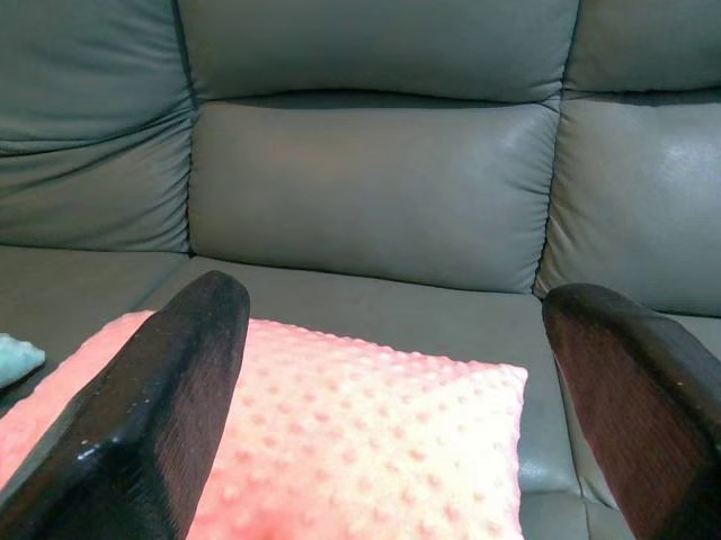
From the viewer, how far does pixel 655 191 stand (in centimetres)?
57.6

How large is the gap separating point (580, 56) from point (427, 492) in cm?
55.2

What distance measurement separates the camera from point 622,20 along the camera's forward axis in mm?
543

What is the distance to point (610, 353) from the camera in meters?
0.08

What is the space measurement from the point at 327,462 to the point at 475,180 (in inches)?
17.13

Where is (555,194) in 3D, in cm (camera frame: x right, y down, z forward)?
(26.2, -9.7, 62.3)

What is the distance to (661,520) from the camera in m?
0.07

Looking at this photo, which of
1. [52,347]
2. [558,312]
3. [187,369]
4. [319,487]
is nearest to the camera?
[187,369]

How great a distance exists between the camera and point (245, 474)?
309 mm

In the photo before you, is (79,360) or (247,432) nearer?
(247,432)

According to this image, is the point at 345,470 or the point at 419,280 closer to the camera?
the point at 345,470

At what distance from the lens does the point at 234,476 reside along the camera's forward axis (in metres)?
0.31

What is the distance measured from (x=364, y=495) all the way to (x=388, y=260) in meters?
0.38

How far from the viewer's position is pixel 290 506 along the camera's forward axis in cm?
29.6

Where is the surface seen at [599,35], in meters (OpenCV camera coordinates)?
(0.289, -0.282, 0.560)

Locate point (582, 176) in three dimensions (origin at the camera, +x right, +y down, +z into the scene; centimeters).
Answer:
(29.0, -11.8, 60.5)

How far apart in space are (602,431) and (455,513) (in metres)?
0.25

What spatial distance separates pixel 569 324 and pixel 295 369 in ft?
1.01

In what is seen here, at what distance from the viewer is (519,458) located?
1.382ft

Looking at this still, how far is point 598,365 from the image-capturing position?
81 millimetres

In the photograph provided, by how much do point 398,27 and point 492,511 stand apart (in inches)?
20.87

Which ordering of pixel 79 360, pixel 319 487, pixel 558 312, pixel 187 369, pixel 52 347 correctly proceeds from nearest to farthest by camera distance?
pixel 187 369 < pixel 558 312 < pixel 319 487 < pixel 79 360 < pixel 52 347
